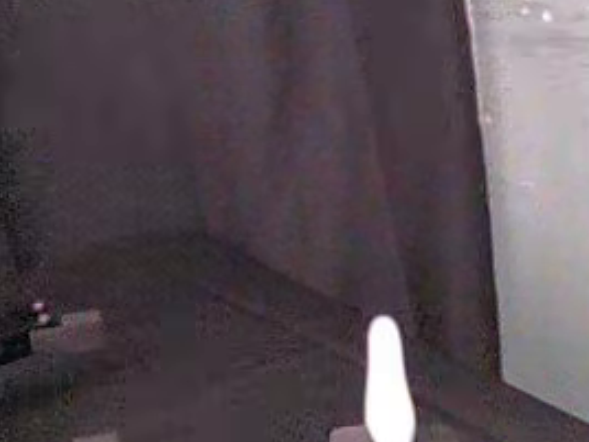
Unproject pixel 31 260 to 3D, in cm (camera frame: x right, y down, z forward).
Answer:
(-25.7, 3.7, 87.0)

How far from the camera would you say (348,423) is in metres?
0.541

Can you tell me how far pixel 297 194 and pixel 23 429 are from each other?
40.5 cm

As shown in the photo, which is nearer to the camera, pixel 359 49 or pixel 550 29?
pixel 550 29

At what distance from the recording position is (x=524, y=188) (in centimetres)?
89.4

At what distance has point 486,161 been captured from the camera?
928mm

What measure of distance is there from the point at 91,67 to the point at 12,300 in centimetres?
22.9

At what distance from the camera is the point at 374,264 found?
963 millimetres

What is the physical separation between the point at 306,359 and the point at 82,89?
0.378m

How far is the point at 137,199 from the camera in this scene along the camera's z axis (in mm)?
896

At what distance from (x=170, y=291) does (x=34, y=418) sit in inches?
7.33

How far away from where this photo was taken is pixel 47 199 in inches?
33.92

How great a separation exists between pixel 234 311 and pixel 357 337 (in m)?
0.120

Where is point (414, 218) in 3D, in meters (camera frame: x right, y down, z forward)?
(0.130, -0.004, 0.934)

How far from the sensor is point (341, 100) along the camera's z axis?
897mm

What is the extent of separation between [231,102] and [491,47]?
272 millimetres

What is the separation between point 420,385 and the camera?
22.07 inches

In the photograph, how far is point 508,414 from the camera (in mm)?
518

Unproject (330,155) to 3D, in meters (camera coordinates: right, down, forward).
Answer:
(0.039, -0.071, 0.915)

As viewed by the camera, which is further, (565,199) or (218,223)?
(218,223)
